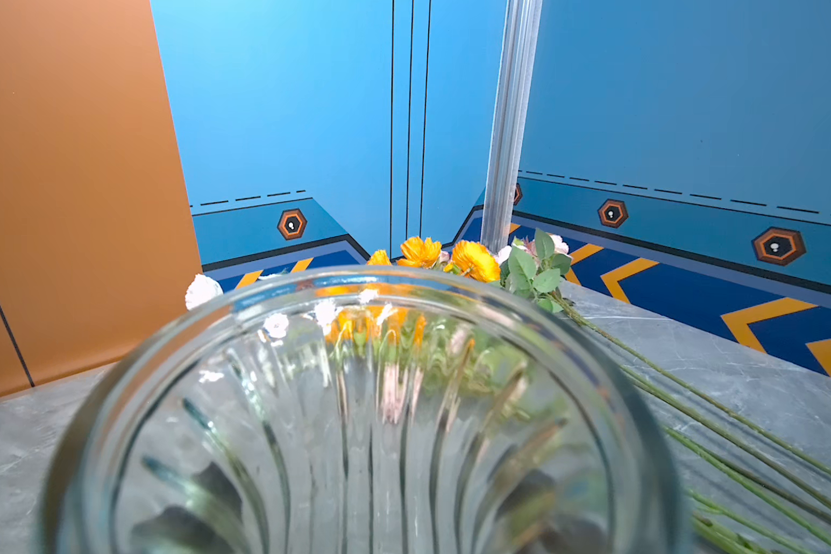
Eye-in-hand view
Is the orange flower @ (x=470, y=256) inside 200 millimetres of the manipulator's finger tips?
no

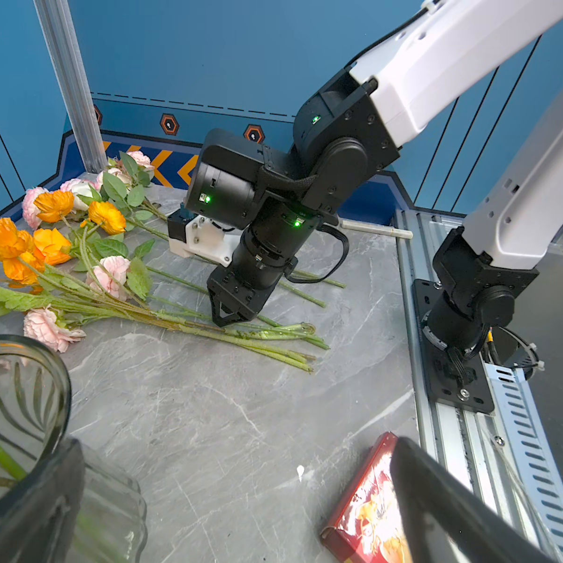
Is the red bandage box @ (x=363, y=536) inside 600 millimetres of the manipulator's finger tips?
yes

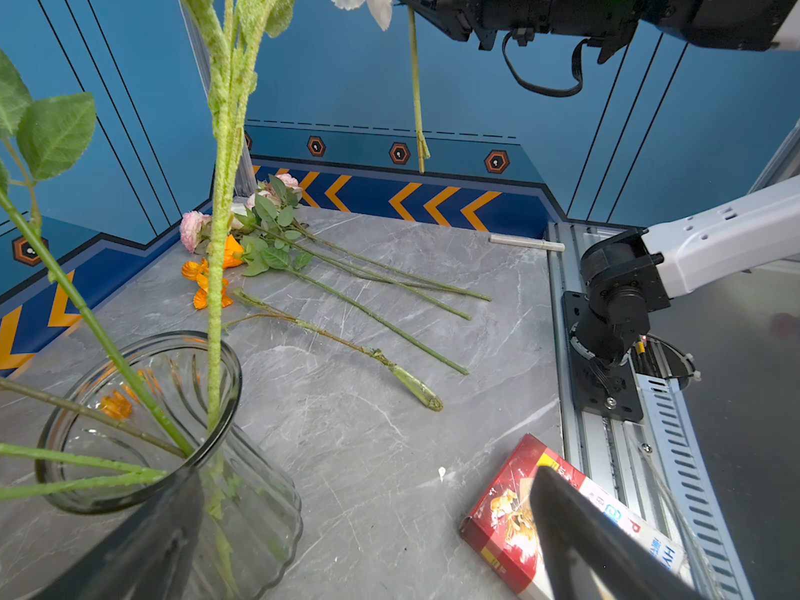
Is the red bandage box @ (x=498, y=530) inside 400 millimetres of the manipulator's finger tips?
yes

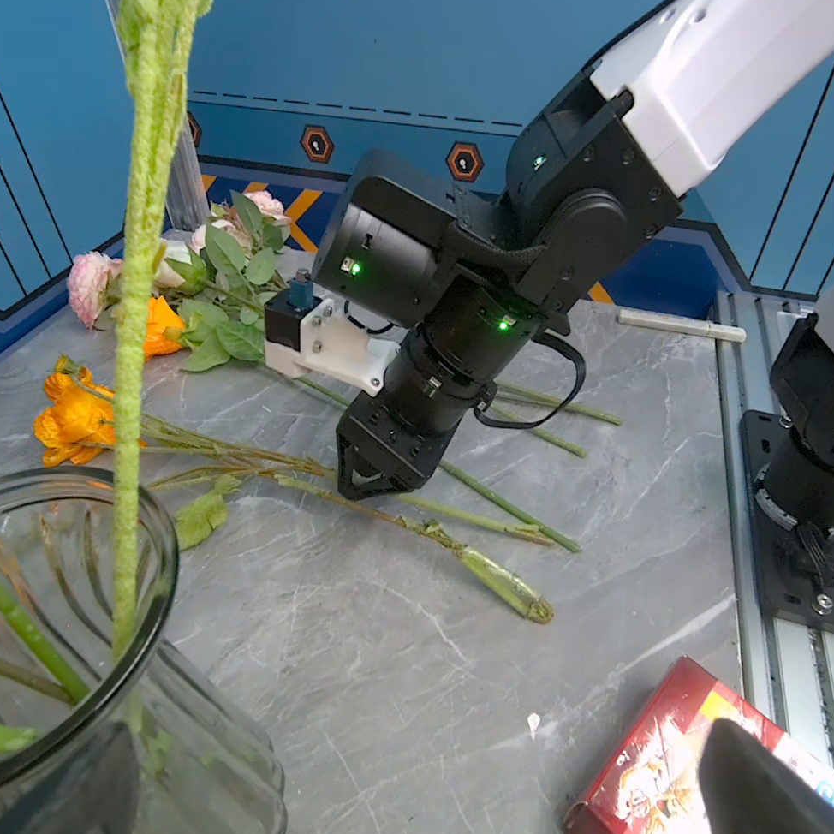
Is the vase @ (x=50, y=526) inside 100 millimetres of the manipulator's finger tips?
no

